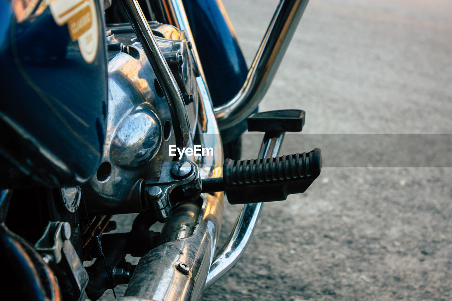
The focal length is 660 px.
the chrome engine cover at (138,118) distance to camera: 0.722 metres
